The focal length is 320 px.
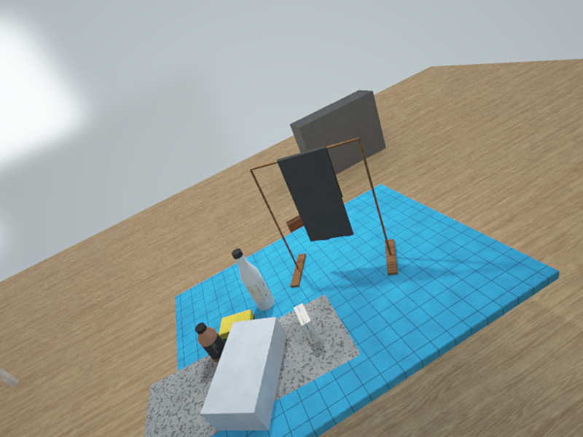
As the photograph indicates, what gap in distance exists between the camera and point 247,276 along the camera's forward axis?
3.136 ft

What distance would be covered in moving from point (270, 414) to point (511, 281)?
26.54 inches

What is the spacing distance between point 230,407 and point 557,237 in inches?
79.96

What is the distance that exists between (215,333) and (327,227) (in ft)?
1.483

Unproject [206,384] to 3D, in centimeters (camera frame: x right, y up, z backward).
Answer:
(-23.5, -46.0, -87.2)

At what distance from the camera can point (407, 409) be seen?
4.526 ft

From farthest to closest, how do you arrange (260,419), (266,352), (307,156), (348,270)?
(348,270)
(307,156)
(266,352)
(260,419)

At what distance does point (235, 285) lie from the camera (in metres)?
1.190

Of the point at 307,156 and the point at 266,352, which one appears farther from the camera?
the point at 307,156

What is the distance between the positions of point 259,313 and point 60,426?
198.1 cm

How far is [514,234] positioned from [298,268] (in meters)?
1.594

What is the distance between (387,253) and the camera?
1.017 meters

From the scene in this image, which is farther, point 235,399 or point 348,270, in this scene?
point 348,270

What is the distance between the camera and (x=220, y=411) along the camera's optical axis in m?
0.702

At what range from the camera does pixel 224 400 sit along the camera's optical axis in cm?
72.0

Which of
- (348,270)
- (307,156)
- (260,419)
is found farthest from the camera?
(348,270)

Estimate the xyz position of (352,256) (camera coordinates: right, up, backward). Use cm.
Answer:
(21.0, -13.0, -108.8)

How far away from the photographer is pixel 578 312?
4.759 feet

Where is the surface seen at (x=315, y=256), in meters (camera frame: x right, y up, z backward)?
(0.090, -0.138, -1.161)

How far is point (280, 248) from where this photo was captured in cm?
128.2

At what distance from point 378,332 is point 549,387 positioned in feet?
3.283

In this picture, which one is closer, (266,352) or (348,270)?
(266,352)

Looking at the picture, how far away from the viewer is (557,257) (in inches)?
67.50
